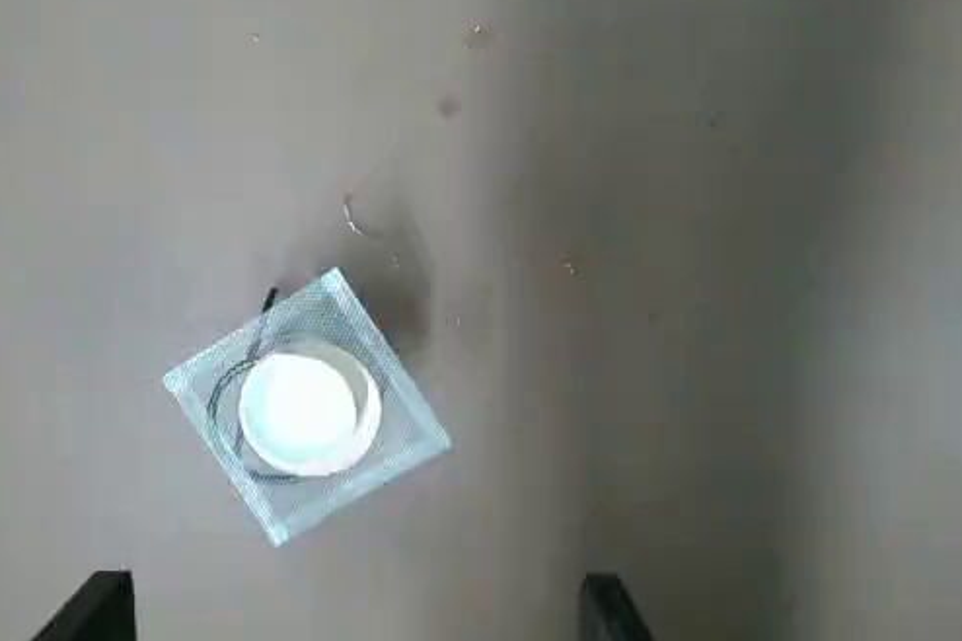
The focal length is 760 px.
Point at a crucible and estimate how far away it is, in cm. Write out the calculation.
Location: (304, 406)
Edges: (242, 424), (377, 397)
Apparent span = sqrt((377 - 242)**2 + (424 - 397)**2) = 138 px
Actual span ~ 8.0 cm
Depth = focal length * actual span / apparent span = 760 * 8.0 / 138 = 44.1 cm
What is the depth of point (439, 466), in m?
0.593
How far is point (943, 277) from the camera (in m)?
0.559
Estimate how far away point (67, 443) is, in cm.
59.2
